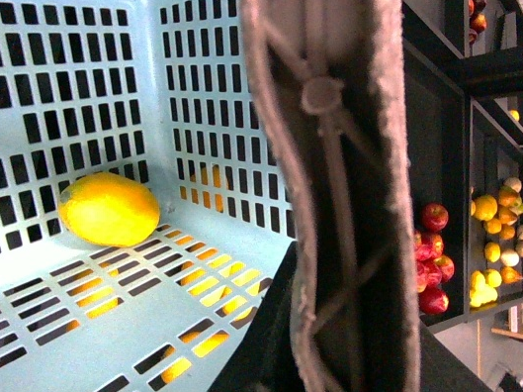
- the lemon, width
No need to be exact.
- It's about 72 millimetres across.
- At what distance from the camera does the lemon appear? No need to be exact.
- I'd say 286 millimetres.
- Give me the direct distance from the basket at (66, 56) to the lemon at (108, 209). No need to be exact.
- The distance is about 114 millimetres.
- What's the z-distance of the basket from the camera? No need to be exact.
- 284 millimetres, roughly.
